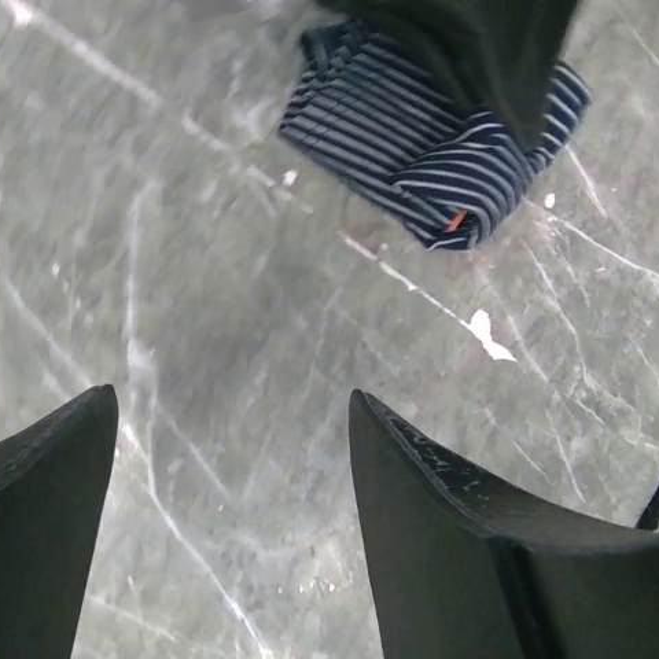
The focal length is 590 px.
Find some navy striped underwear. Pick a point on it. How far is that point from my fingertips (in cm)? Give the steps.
Where the fingertips would meet: pixel (232, 403), depth ≈ 14.9 cm
Navy striped underwear: pixel (434, 164), depth ≈ 27.7 cm
Forward = object depth - fingertip depth = 27.7 - 14.9 = 12.8 cm
Right of the fingertips ≈ 9.0 cm
Down from the fingertips ≈ -9.7 cm
Total distance = sqrt(forward^2 + right^2 + down^2) = sqrt(12.8^2 + 9.0^2 + (-9.7)^2) = 18.4 cm
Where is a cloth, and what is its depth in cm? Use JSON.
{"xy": [486, 44], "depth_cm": 24.4}
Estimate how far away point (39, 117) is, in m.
0.30
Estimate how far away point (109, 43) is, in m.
0.31
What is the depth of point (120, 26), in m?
0.31
